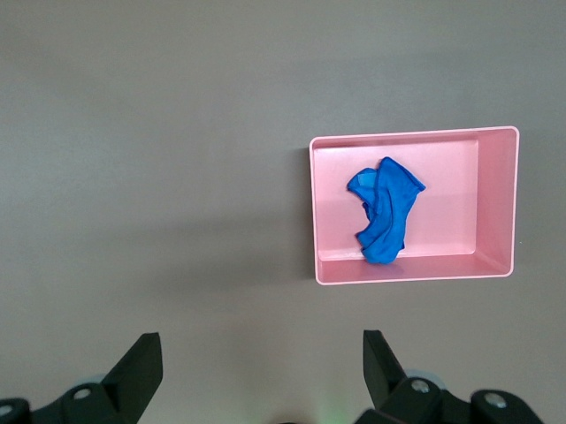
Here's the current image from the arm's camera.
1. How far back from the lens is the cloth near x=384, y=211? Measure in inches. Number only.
23.9
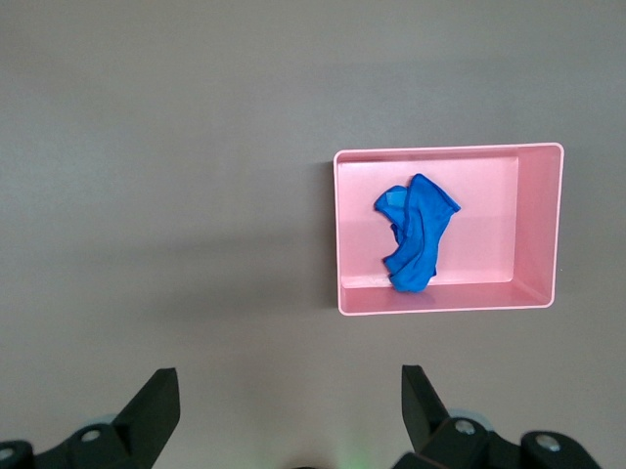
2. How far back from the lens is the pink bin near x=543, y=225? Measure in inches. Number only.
22.3
